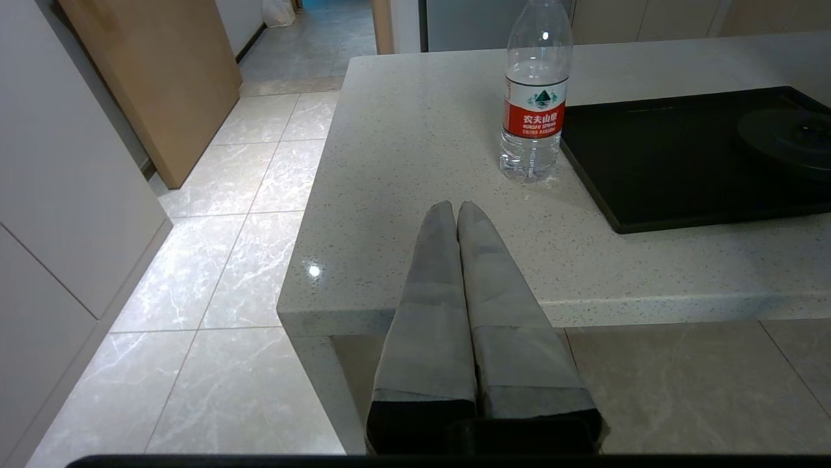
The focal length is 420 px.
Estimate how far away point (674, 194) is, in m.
0.468
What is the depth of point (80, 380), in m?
1.362
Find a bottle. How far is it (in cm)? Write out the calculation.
Pixel: (541, 41)
Edges: (506, 88), (565, 92)
Size in the image = √((565 - 506)² + (92 - 88)²) = 59 px
True size ≈ 6.0 cm
Distance = focal length · true size / size in the image = 420 · 6.0 / 59 = 42.7 cm
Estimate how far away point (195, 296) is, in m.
1.598
